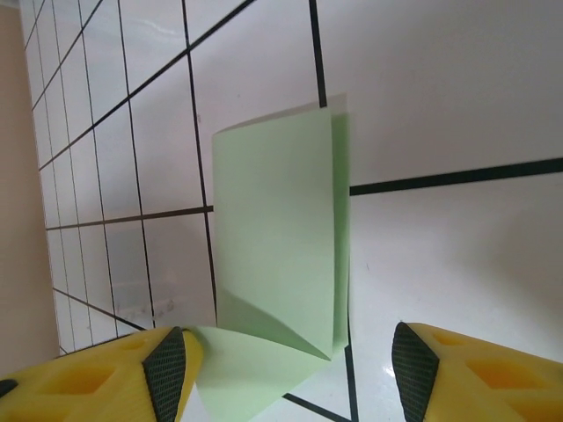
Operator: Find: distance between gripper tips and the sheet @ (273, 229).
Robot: 8.6 cm
